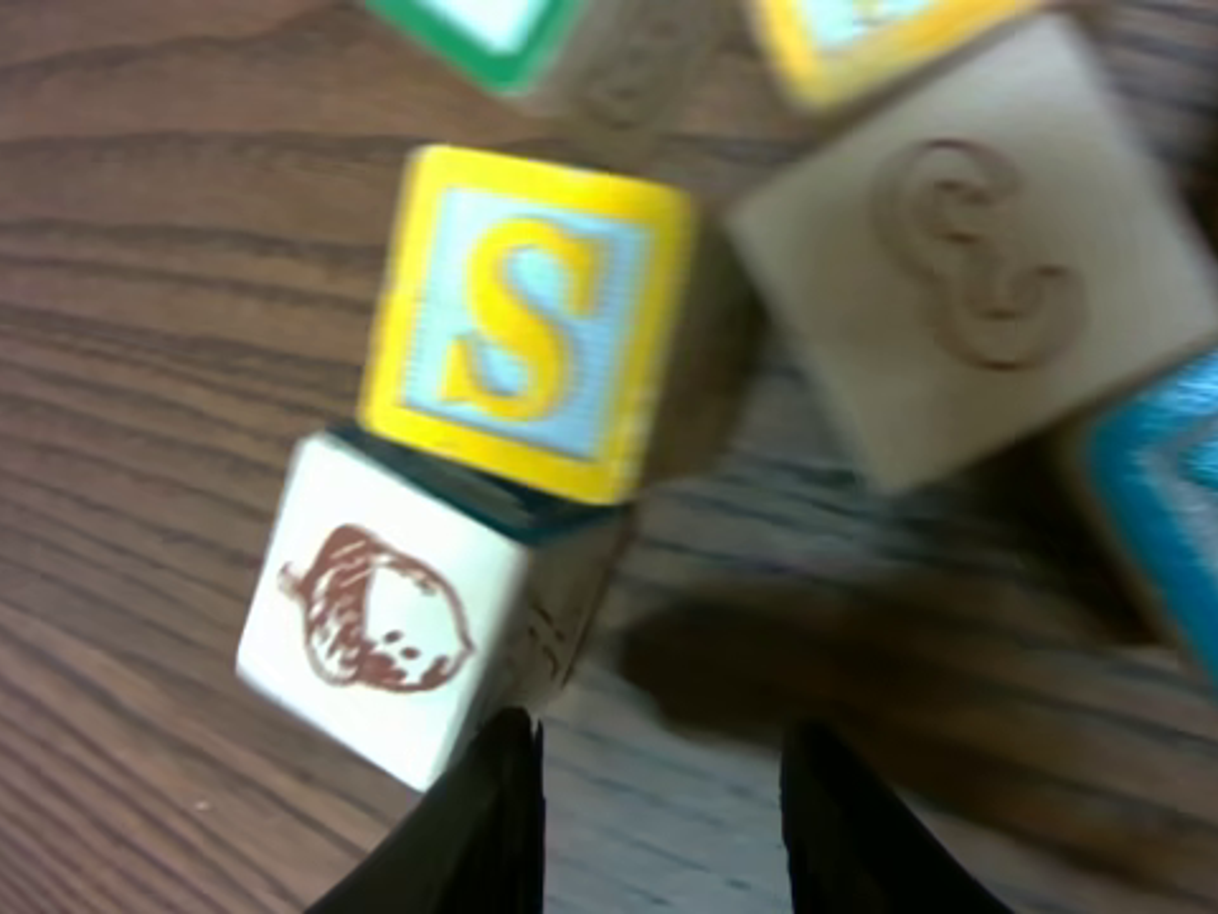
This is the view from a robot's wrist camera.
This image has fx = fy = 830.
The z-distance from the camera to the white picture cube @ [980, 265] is 2.7 inches.
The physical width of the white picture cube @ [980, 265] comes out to 1.2 inches.
